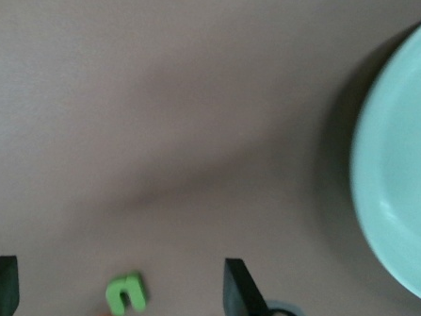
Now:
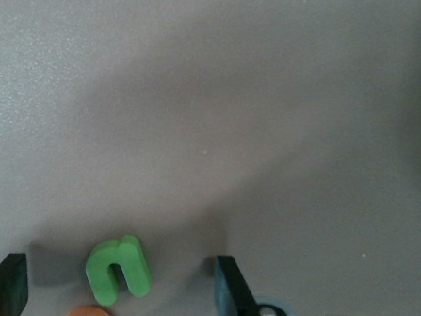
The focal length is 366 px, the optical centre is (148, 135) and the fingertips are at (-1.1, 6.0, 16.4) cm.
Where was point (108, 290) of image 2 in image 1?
[119, 307]
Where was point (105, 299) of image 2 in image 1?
[117, 313]
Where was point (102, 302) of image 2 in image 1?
[115, 314]
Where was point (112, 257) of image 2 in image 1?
[122, 286]
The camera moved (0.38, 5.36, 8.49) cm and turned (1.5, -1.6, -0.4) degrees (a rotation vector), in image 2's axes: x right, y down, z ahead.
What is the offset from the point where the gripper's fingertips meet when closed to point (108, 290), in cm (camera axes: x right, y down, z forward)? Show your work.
Match in image 1: (119, 307)
Lens distortion: small
Without the rotation = (119, 307) rotated by (-1.5, 1.6, 0.4) degrees = (128, 318)
Disparity in y = 318 - 290 = 28 px
Pixels from centre = 318 - 135 = 183 px
Depth = (focal length × move down - pixels from centre × move ahead) / disparity = (366 × 5.36 - 183 × 8.49) / 28 = (1961.76 - 1553.67) / 28 = 408.09 / 28 = 14.6 cm
Right of the camera = (x - centre x) × depth / focal length = (108 - 148) × 14.6 / 366 = -1.6 cm
Down from the camera = (y - centre y) × depth / focal length = (290 - 135) × 14.6 / 366 = 6.2 cm
Offset = (right, down, depth) - fingertips = (-1.6, 6.2, 14.6) - (-1.1, 6.0, 16.4) = (-0.5, 0.2, -1.8) cm
If I closed now, would that point be between the fingertips? yes
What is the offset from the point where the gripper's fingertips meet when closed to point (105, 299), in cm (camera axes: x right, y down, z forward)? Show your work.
Match in image 1: (117, 313)
Lens distortion: small
Without the rotation = (117, 313) rotated by (-1.5, 1.6, 0.4) degrees = (126, 324)
Disparity in y = 324 - 299 = 25 px
Pixels from centre = 324 - 135 = 189 px
Depth = (focal length × move down - pixels from centre × move ahead) / disparity = (366 × 5.36 - 189 × 8.49) / 25 = (1961.76 - 1604.61) / 25 = 357.15 / 25 = 14.3 cm
Right of the camera = (x - centre x) × depth / focal length = (105 - 148) × 14.3 / 366 = -1.7 cm
Down from the camera = (y - centre y) × depth / focal length = (299 - 135) × 14.3 / 366 = 6.4 cm
Offset = (right, down, depth) - fingertips = (-1.7, 6.4, 14.3) - (-1.1, 6.0, 16.4) = (-0.6, 0.4, -2.1) cm
If I closed now, would that point be between the fingertips? yes
